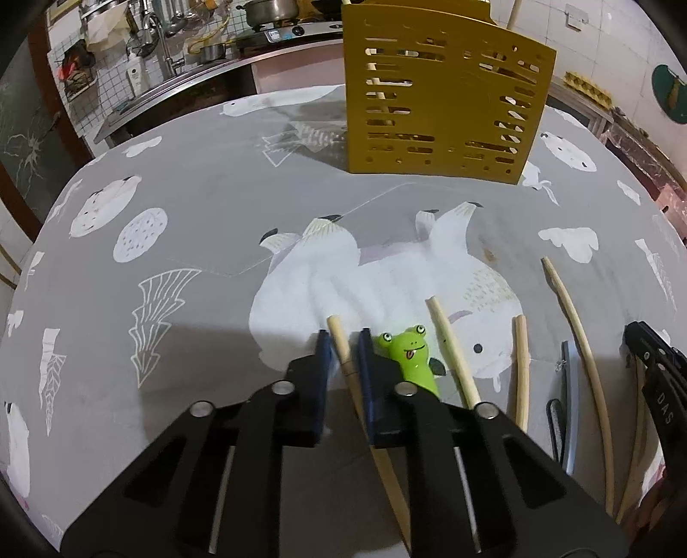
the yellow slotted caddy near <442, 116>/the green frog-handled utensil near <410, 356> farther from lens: yellow slotted caddy
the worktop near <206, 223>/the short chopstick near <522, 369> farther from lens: worktop
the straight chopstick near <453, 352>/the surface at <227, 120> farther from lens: surface at <227, 120>
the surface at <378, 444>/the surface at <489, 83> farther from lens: surface at <489, 83>
